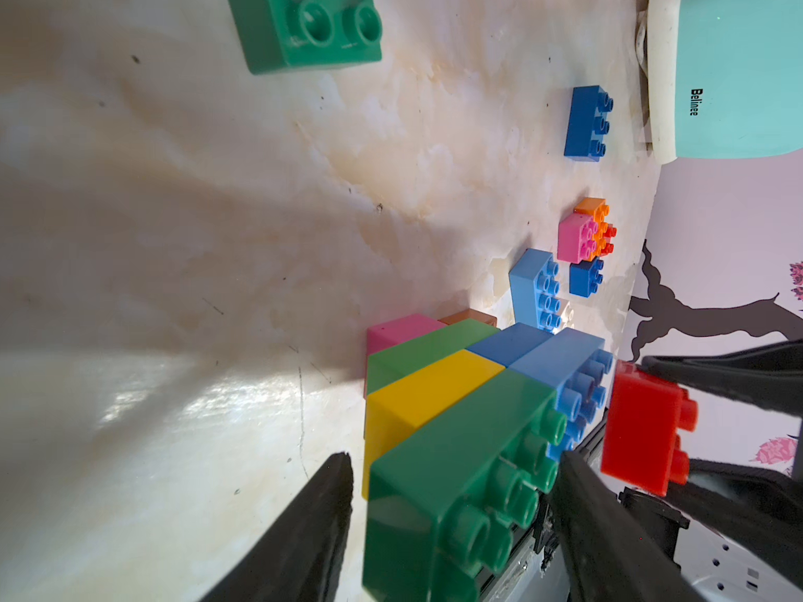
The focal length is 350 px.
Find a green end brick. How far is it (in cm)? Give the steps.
Location: (306, 22)
Endpoints: (236, 25), (376, 12)
Apparent span = √((376 − 236)² + (25 − 12)²) = 141 px
Actual span ≈ 3.4 cm
Depth = focal length × actual span ÷ apparent span = 350 × 3.4 ÷ 141 = 8.4 cm
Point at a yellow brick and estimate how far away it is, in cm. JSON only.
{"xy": [403, 404], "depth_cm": 9.4}
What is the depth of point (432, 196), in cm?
15.9
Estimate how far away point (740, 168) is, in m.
0.642
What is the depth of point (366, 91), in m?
0.121
